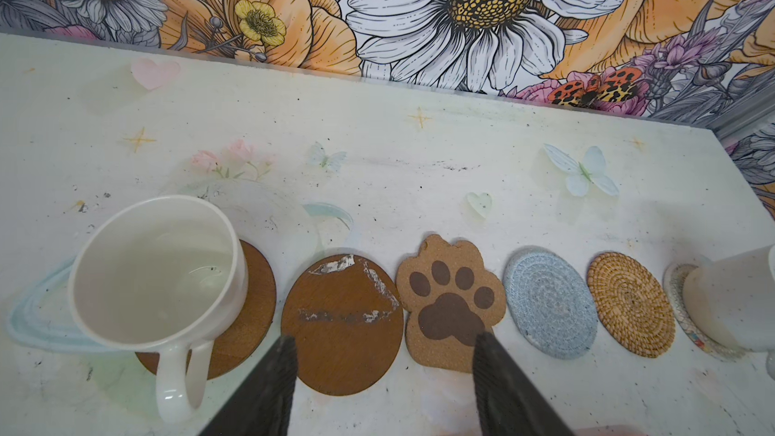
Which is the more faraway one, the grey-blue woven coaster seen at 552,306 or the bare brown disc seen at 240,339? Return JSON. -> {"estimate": "grey-blue woven coaster"}
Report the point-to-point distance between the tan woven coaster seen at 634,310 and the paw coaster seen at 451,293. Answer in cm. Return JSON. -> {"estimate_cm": 22.3}
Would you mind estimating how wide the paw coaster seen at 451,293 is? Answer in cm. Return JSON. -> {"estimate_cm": 11.1}
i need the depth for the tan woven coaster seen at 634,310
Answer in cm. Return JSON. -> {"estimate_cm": 35.1}
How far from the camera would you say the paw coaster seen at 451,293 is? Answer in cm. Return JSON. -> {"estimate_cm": 31.2}
